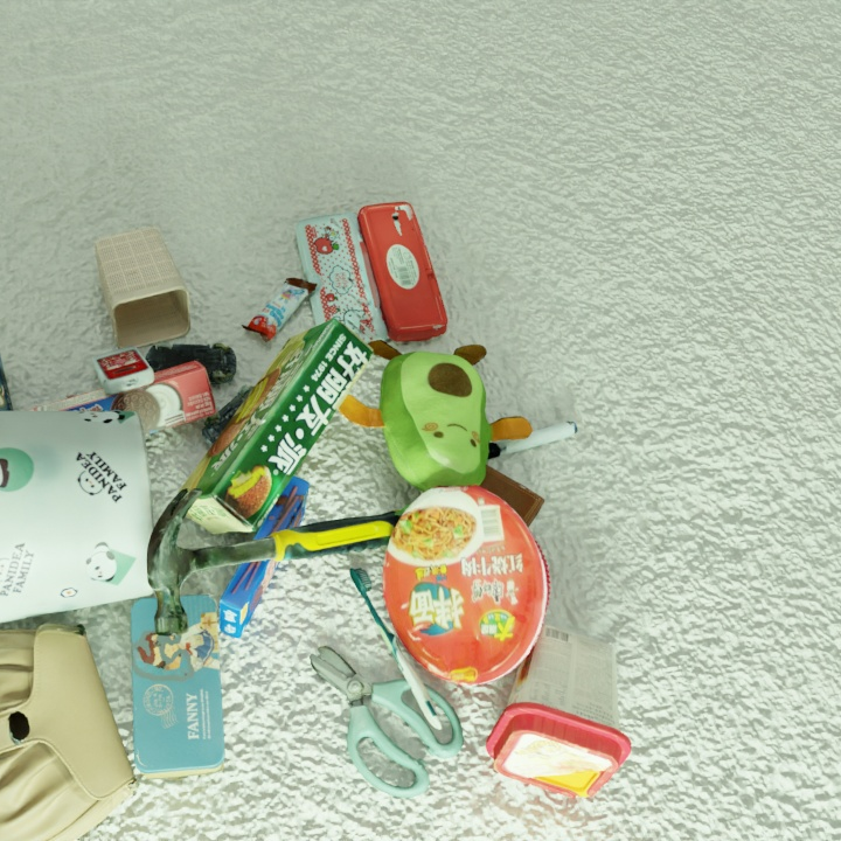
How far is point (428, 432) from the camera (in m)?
1.122
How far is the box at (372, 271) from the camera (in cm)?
130.8
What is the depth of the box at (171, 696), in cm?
102.9
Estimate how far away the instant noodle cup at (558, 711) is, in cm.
101.7
